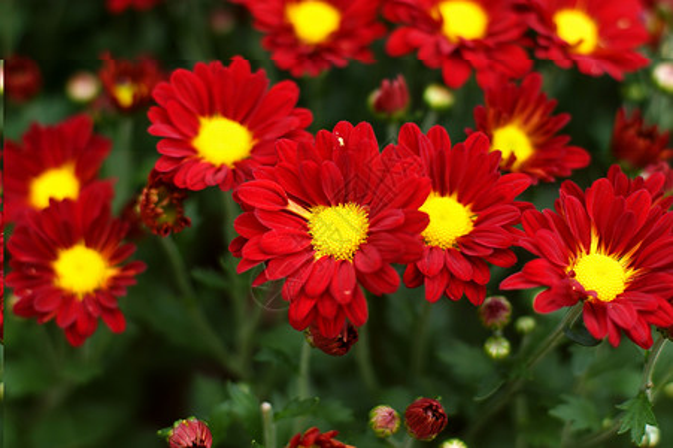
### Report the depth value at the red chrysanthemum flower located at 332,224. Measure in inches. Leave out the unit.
11.1

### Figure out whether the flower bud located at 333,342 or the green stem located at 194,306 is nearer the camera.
flower bud

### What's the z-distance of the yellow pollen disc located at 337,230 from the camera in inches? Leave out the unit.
11.0

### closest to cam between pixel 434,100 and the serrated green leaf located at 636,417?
serrated green leaf located at 636,417

